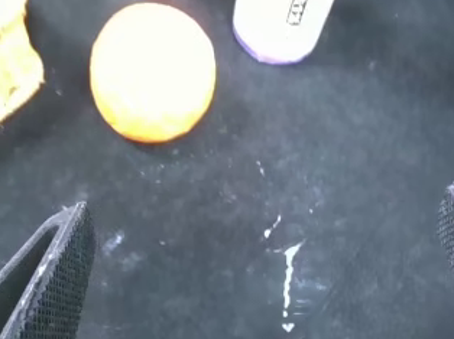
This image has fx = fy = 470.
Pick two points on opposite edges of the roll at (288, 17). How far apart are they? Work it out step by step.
Actual size: about 6.5 cm
Endpoints: (233, 17), (327, 17)
Size in the image = 327 - 233 = 94 px
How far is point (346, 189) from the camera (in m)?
0.312
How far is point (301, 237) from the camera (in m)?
0.294
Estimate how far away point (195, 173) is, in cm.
29.7
